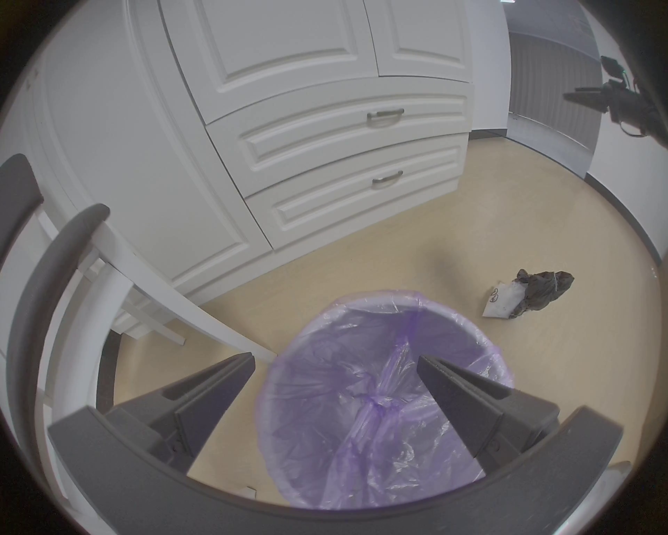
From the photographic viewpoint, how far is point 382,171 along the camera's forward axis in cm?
48.6

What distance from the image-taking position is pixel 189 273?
18.00 inches

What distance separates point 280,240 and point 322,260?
0.483 feet

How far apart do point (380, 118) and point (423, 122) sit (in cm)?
15.6

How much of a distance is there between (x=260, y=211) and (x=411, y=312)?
41.6cm

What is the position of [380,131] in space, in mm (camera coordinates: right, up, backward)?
(123, 353, -389)

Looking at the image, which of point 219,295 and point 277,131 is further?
point 219,295

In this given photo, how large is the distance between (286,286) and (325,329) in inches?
15.19

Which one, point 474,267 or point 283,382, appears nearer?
point 283,382

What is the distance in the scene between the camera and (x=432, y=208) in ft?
2.076

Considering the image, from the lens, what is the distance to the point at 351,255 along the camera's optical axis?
0.564 meters

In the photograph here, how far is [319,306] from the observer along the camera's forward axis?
0.475m

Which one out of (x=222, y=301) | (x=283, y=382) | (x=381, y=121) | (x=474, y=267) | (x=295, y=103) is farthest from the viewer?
(x=222, y=301)

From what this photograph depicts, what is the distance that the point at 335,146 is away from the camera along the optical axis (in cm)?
38.2

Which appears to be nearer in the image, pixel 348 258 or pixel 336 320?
pixel 336 320

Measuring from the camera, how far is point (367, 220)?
610mm

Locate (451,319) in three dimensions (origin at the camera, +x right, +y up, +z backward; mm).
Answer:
(117, -50, -155)

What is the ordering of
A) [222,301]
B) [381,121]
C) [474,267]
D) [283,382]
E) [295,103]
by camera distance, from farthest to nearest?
[222,301] → [474,267] → [381,121] → [295,103] → [283,382]

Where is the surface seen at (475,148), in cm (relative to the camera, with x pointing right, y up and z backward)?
(109.8, 92.9, -100.0)

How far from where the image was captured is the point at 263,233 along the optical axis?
1.569 feet

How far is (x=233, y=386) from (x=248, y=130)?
422 mm

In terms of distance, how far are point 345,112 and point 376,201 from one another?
286 millimetres

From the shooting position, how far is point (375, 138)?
399mm
